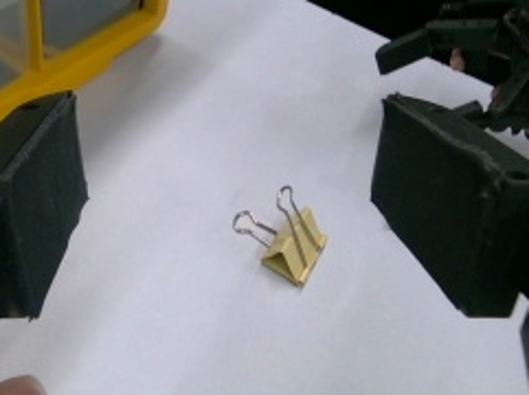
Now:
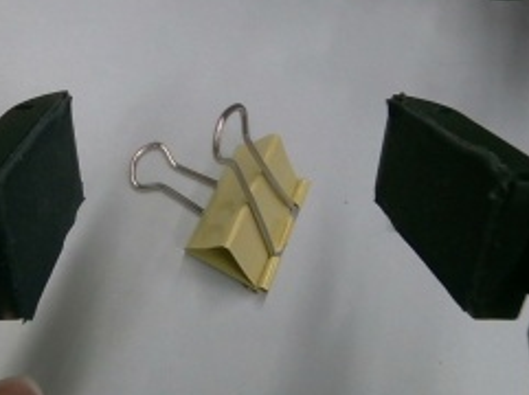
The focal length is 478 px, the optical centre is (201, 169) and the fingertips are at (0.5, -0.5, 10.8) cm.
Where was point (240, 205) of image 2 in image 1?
[289, 235]
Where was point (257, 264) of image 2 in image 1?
[298, 269]
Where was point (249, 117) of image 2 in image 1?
[294, 194]
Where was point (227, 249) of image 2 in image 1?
[282, 253]
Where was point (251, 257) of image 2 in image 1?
[294, 263]
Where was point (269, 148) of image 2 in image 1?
[305, 212]
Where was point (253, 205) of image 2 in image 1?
[296, 237]
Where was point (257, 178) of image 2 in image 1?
[298, 224]
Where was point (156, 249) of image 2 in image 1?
[246, 261]
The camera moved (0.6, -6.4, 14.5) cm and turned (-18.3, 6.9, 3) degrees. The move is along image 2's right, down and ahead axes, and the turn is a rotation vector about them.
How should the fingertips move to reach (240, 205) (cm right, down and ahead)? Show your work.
In image 1: (289, 235)
Lens distortion: small
Corrected for the turn = (289, 235) rotated by (18.3, -6.9, -3) degrees = (230, 78)
Parallax in y = 78 − 205 = -127 px
Pixels from centre = 78 − 169 = -91 px
Depth = (focal length × move down − pixels from centre × move ahead) / parallax = (478 × (-6.4) − (-91) × 14.5) / (-127) = (-3059.2 − (-1319.5)) / (-127) = -1739.7 / (-127) = 13.7 cm
Right of the camera = (x − centre x) × depth / focal length = (240 − 201) × 13.7 / 478 = 1.1 cm
Down from the camera = (y − centre y) × depth / focal length = (205 − 169) × 13.7 / 478 = 1.0 cm
Offset = (right, down, depth) − fingertips = (1.1, 1.0, 13.7) − (0.5, -0.5, 10.8) = (0.6, 1.5, 2.9) cm
Between the fingers? no
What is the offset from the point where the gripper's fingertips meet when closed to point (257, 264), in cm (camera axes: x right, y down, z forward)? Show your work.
In image 1: (298, 269)
Lens distortion: small
Corrected for the turn = (298, 269) rotated by (18.3, -6.9, -3) degrees = (239, 111)
Parallax in y = 111 − 264 = -153 px
Pixels from centre = 111 − 169 = -58 px
Depth = (focal length × move down − pixels from centre × move ahead) / parallax = (478 × (-6.4) − (-58) × 14.5) / (-153) = (-3059.2 − (-841)) / (-153) = -2218.2 / (-153) = 14.5 cm
Right of the camera = (x − centre x) × depth / focal length = (257 − 201) × 14.5 / 478 = 1.7 cm
Down from the camera = (y − centre y) × depth / focal length = (264 − 169) × 14.5 / 478 = 2.9 cm
Offset = (right, down, depth) − fingertips = (1.7, 2.9, 14.5) − (0.5, -0.5, 10.8) = (1.2, 3.4, 3.7) cm
Between the fingers? no
